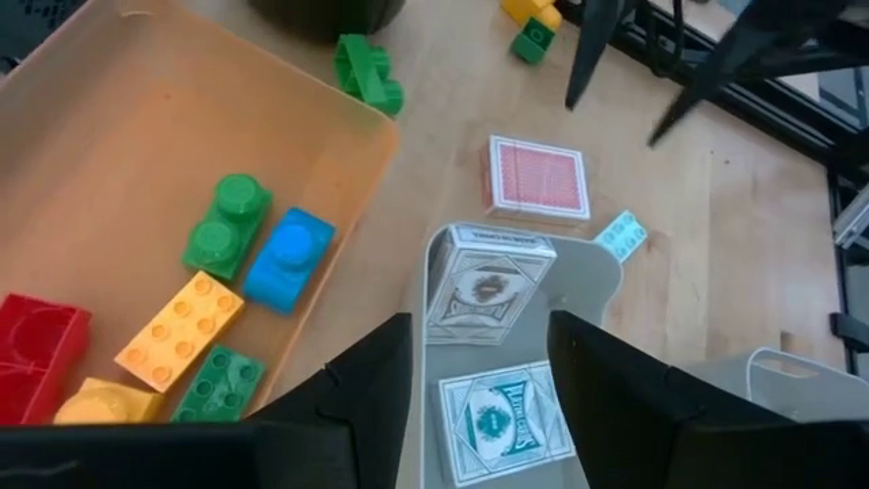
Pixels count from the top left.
Is the breadth of the yellow brick located at [181, 329] smaller than 0.016 m? Yes or no?

no

In three-dimensional space, how far apart are the blue brick located at [289, 254] and the red brick located at [34, 357]?

0.128 m

What is the depth value of the red brick located at [34, 357]?

0.211 m

